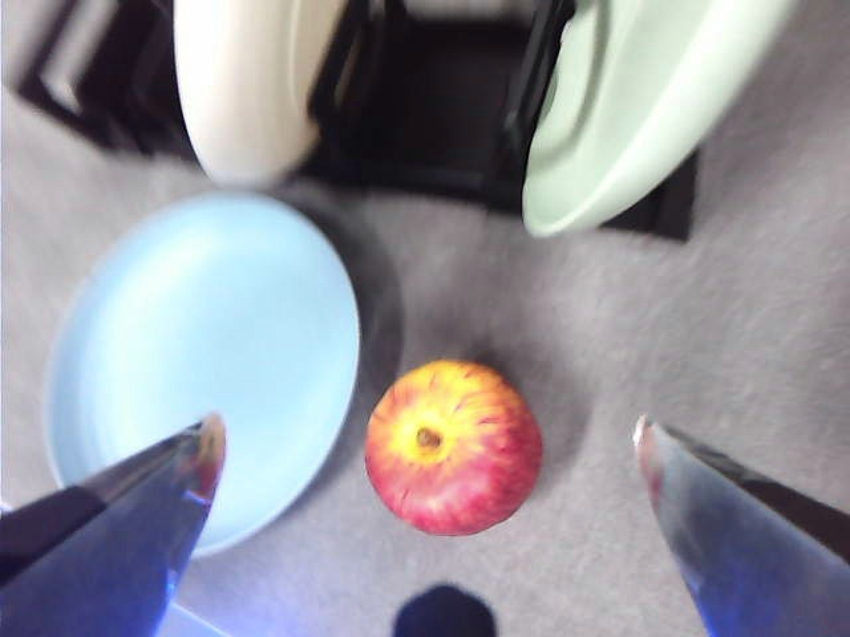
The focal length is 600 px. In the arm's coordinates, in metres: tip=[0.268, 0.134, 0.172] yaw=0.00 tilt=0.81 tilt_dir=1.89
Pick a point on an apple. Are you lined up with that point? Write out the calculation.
Apple: pixel (453, 437)
Going straight down, the gripper lands at: (521, 486)
Error right in the picture ≈ -0.023 m
Error up in the picture ≈ 0.017 m
Picture right, in the arm's axes = (cos(yaw), sin(yaw)) = (cos(0.00), sin(0.00)) = (1.000, 0.000)
Picture up, in the arm's axes = (-sin(yaw), cos(yaw)) = (0.000, 1.000)
Move = error right × picture right + error up × picture up = -0.023 × (1.000, 0.000) + 0.017 × (0.000, 1.000) = (-0.023, 0.017) m
New position = tip + move = (0.268, 0.134) + (-0.023, 0.017) = (0.245, 0.151) m
Distance to move = √((-0.023)² + 0.017²) = 0.029 m
Lined up (within 0.02 m)? 0.029 ≥ 0.02, so no
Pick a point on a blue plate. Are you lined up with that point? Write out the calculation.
Blue plate: pixel (219, 311)
Going straight down, the gripper lands at: (521, 486)
Error right in the picture ≈ -0.183 m
Error up in the picture ≈ 0.111 m
Picture right, in the arm's axes = (cos(yaw), sin(yaw)) = (cos(0.00), sin(0.00)) = (1.000, 0.000)
Picture up, in the arm's axes = (-sin(yaw), cos(yaw)) = (0.000, 1.000)
Move = error right × picture right + error up × picture up = -0.183 × (1.000, 0.000) + 0.111 × (0.000, 1.000) = (-0.183, 0.111) m
New position = tip + move = (0.268, 0.134) + (-0.183, 0.111) = (0.085, 0.245) m
Distance to move = √((-0.183)² + 0.111²) = 0.214 m
Lined up (within 0.02 m)? 0.214 ≥ 0.02, so no
